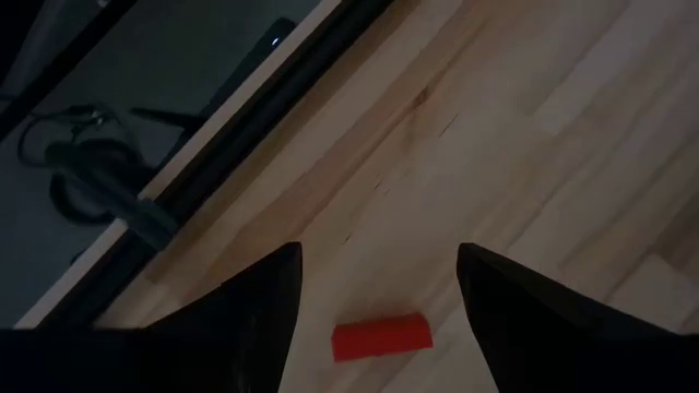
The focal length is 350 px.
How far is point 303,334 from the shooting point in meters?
0.244

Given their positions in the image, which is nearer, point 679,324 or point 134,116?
point 679,324

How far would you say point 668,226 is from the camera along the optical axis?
23.4 centimetres

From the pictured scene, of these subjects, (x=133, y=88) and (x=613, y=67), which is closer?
(x=613, y=67)

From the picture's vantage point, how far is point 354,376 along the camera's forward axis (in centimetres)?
23.9

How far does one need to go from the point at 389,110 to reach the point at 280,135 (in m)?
0.082

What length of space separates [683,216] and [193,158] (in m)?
0.334

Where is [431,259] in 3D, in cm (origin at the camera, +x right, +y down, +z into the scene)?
(5.5, 4.1, 24.3)

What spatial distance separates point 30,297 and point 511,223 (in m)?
1.464

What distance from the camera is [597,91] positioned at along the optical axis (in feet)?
0.809

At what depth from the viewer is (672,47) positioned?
24.6 cm

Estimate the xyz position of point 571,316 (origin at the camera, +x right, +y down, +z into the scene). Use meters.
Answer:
(0.039, 0.021, 0.063)

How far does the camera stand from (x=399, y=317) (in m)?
0.239

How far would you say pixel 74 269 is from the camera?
242mm

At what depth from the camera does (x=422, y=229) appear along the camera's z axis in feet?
0.806

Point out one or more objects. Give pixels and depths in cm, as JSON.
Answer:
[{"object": "red block", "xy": [381, 335], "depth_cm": 21.5}]

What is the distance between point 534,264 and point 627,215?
0.233 feet

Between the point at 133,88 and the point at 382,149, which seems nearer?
the point at 382,149
